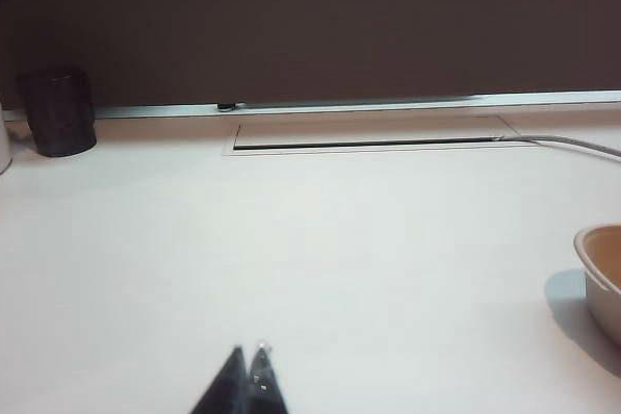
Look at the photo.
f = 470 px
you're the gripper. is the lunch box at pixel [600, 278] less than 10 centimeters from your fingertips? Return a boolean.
false
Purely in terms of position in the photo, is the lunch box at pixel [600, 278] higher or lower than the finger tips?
higher
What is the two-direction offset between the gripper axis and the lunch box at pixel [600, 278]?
right 18.9 centimeters, then down 11.0 centimeters
